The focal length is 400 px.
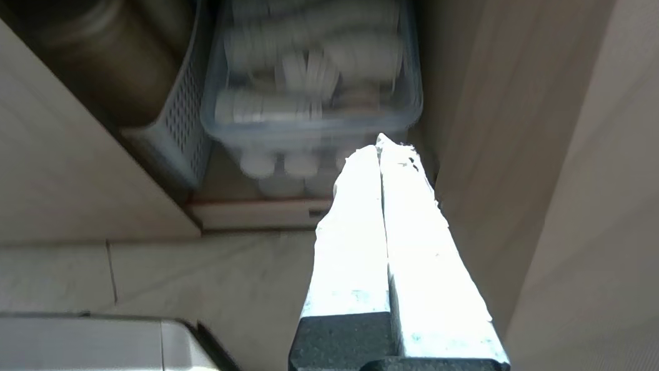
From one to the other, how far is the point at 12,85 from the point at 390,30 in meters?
0.49

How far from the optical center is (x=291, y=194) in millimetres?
731

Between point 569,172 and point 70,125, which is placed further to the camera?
point 70,125

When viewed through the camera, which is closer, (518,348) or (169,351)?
(518,348)

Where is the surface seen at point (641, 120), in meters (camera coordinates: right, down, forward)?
(0.129, -0.027, 0.159)

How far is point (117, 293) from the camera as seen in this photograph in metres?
0.77

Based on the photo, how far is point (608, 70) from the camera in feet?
0.57

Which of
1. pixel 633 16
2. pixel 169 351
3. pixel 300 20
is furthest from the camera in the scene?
pixel 300 20

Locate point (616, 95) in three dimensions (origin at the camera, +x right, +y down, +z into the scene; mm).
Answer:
(128, -40, 172)

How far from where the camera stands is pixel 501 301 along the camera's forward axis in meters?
0.37

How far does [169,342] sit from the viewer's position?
18.28 inches

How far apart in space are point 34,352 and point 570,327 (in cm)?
54.7

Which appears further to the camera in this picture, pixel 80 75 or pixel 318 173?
pixel 318 173

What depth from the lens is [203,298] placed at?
2.478 ft

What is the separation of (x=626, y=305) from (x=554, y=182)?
7.9cm

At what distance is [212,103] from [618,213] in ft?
1.69

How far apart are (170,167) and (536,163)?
58.3 centimetres

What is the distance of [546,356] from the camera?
0.29 meters

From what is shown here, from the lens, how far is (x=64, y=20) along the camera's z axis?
1.641 feet

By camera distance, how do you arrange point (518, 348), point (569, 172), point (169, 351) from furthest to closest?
point (169, 351) → point (518, 348) → point (569, 172)

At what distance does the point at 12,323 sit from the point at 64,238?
0.32 metres

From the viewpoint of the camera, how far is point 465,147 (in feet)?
1.40

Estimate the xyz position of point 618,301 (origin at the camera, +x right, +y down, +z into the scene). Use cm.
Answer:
(14.6, 5.9, 19.7)
